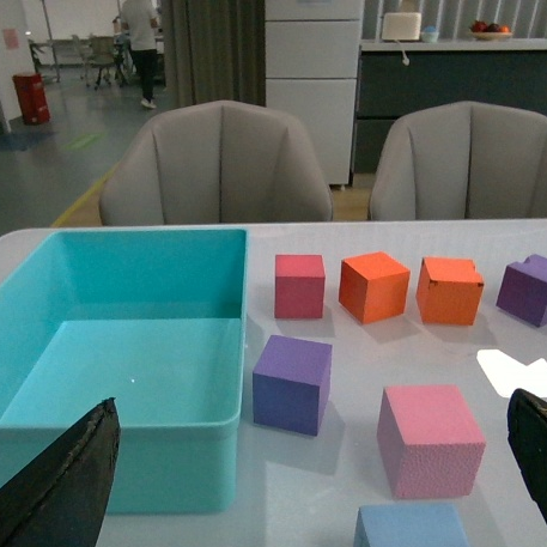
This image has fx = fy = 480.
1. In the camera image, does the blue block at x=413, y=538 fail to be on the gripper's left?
yes
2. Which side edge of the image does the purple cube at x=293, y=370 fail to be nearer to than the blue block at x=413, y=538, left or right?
right
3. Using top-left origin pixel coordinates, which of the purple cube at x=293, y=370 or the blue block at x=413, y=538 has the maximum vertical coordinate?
the blue block
